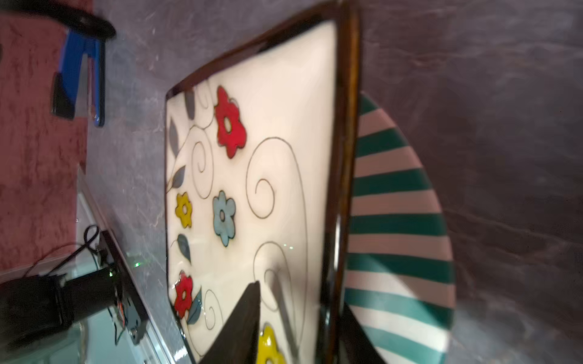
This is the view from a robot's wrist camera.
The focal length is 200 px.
### is the gripper right of the wet plate seen at 267,158
yep

### How big is the sideways gap from the hand to the round green-striped plate seen at 394,221, and which way?
right: 5.3 centimetres

### how far forward must the claw go to be level with the round green-striped plate seen at 394,221
about 2.1 centimetres

